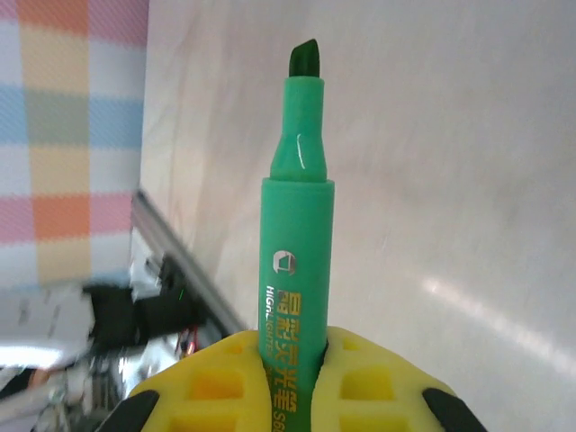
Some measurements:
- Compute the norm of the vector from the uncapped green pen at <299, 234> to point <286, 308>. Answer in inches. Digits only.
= 0.6
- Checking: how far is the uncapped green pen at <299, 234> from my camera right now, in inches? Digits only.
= 2.7
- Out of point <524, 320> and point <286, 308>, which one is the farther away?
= point <524, 320>
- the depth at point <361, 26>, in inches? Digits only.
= 8.6
